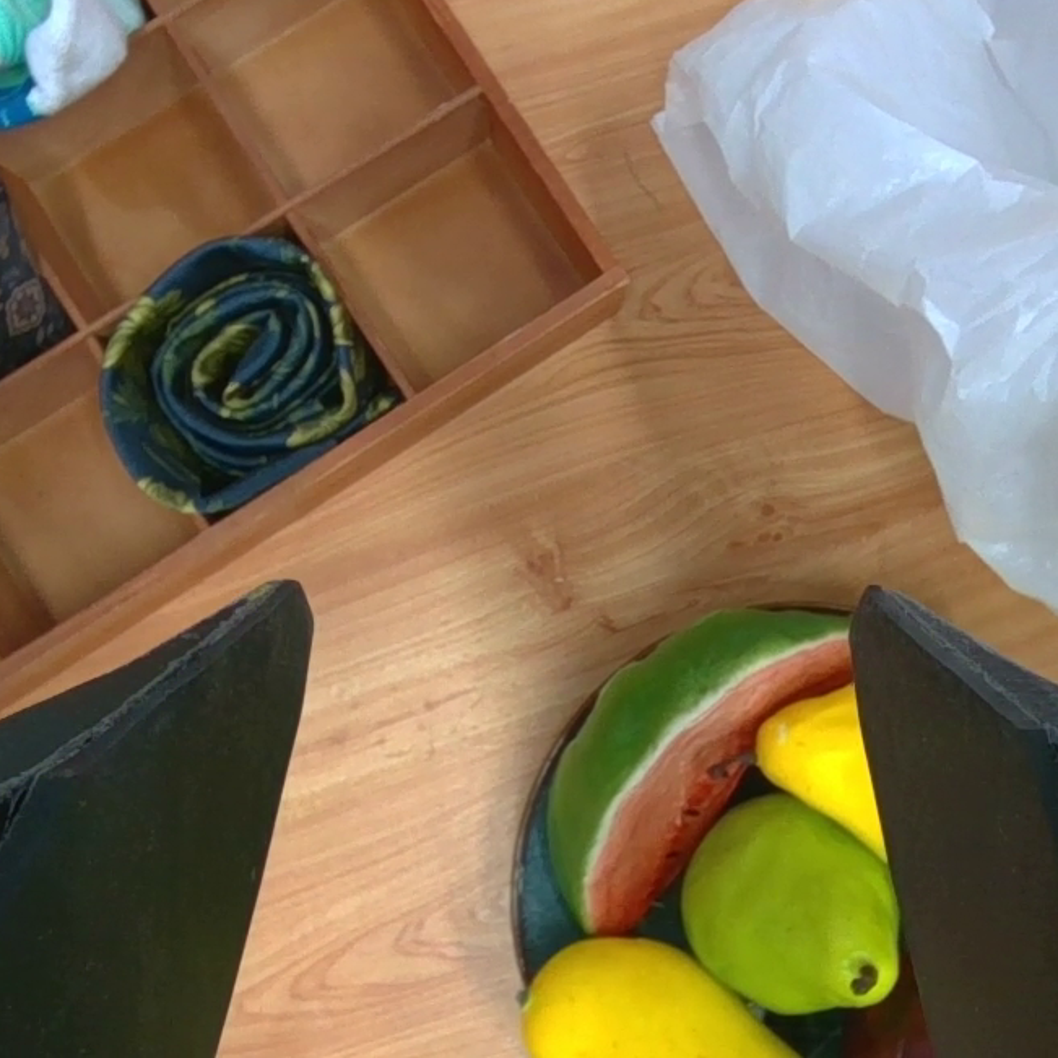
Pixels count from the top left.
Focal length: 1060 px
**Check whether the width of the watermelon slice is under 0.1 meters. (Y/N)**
Y

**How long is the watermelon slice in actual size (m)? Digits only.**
0.122

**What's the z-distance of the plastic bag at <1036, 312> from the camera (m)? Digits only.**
0.264

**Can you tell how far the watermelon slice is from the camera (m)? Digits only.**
0.348

